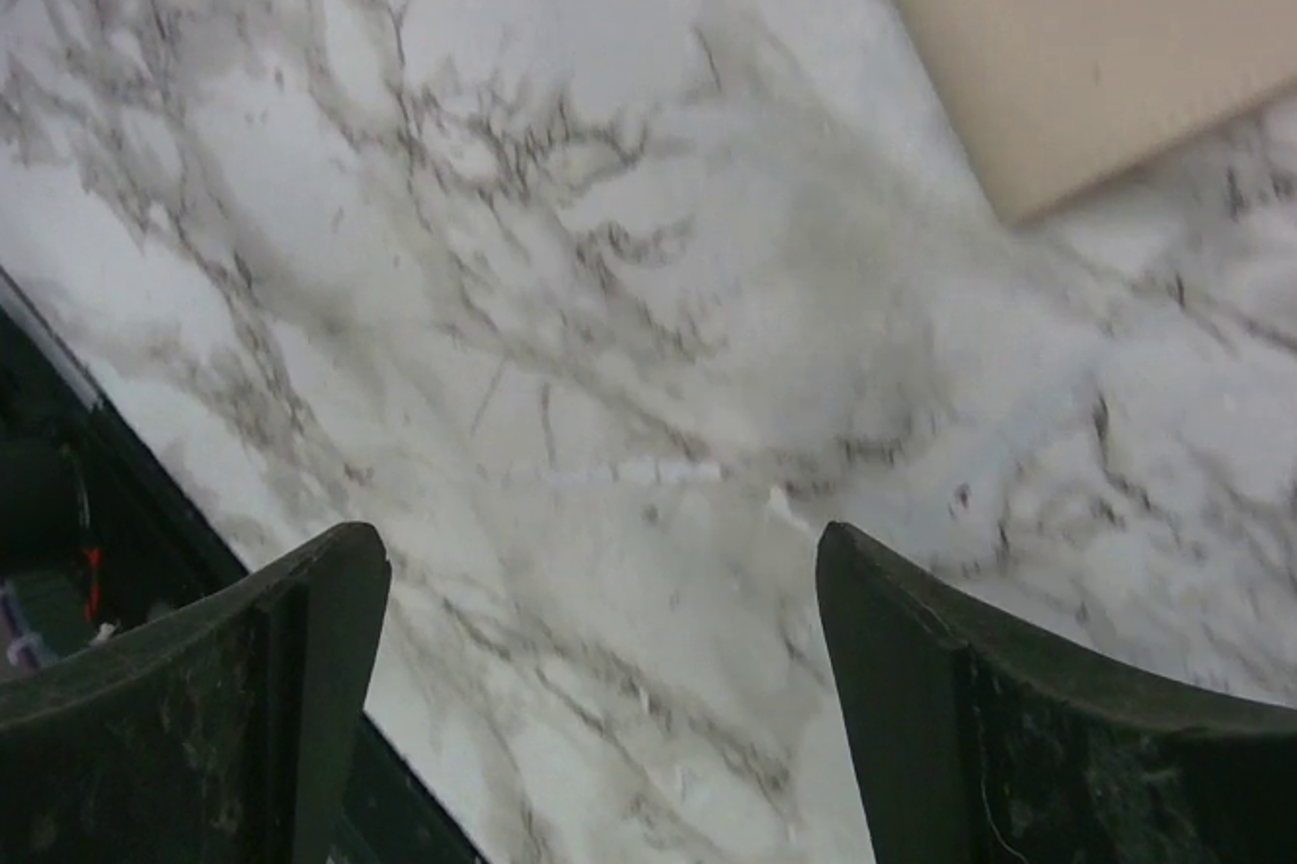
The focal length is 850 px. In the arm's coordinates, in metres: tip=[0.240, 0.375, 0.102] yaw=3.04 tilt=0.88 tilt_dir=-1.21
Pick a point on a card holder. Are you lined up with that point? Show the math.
Card holder: at (1095, 57)
Spot straight below the gripper: (765, 471)
Error right in the image: about 0.073 m
Error up in the image: about 0.088 m
Image right, in the arm's axes = (cos(yaw), sin(yaw)) = (cos(3.04), sin(3.04)) = (-0.995, 0.101)
Image up, in the arm's axes = (-sin(yaw), cos(yaw)) = (-0.101, -0.995)
Move = error right * image right + error up * image up = 0.073 * (-0.995, 0.101) + 0.088 * (-0.101, -0.995) = (-0.082, -0.080) m
Target = tip + move = (0.240, 0.375) + (-0.082, -0.080) = (0.158, 0.295) m
Distance to move = sqrt((-0.082)^2 + (-0.080)^2) = 0.115 m
Lined up (within 0.02 m)? 0.115 >= 0.02, so no
